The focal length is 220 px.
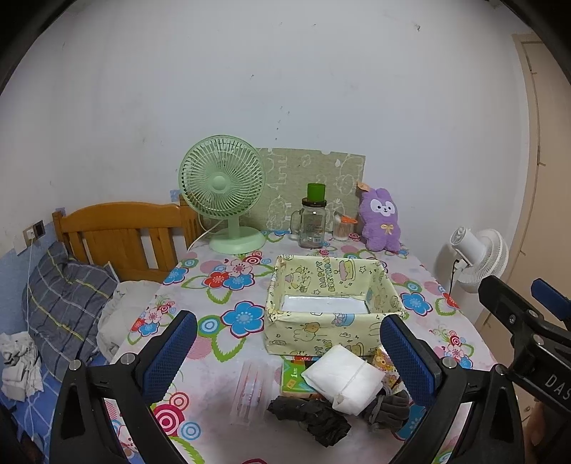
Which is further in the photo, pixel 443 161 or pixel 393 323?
pixel 443 161

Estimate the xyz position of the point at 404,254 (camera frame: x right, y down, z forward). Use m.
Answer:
(0.378, 0.016, 0.638)

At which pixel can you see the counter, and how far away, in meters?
(228, 342), 0.332 meters

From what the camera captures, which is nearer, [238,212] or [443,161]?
[238,212]

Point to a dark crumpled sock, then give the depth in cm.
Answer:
(314, 420), 18.8 cm

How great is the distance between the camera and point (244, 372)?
264 mm

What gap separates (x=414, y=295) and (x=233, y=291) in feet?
1.360

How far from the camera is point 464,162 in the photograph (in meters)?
0.648

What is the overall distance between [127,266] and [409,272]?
3.586 feet

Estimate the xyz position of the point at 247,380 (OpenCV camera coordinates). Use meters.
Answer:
(-0.052, 0.172, 0.249)

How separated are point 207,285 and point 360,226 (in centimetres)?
55.1

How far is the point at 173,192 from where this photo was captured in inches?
27.54

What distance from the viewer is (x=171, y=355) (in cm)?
7.6

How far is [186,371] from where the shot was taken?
270 mm

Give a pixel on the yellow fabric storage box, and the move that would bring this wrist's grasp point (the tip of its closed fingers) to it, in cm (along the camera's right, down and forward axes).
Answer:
[331, 314], offset (5.6, 4.7, 13.4)

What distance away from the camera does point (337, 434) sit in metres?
0.175

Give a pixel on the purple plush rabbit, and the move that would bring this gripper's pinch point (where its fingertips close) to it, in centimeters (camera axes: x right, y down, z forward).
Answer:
(380,220), offset (28.8, -12.6, 50.7)

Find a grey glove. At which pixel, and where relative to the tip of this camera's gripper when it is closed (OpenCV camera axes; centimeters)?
(387, 410), offset (11.8, 15.6, 5.8)

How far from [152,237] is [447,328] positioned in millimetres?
969

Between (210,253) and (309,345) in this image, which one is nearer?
(309,345)

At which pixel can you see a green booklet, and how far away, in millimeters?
(293, 374), 258 millimeters

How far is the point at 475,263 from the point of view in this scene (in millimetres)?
634

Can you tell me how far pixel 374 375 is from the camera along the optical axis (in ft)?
0.750
